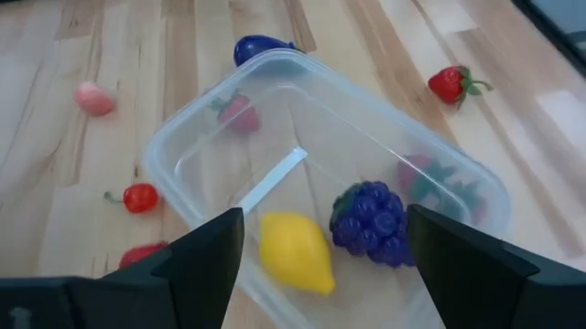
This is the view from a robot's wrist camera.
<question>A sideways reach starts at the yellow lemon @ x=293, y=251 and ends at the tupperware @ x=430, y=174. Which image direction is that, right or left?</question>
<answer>right</answer>
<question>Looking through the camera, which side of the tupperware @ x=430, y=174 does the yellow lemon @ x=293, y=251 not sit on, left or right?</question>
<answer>right</answer>
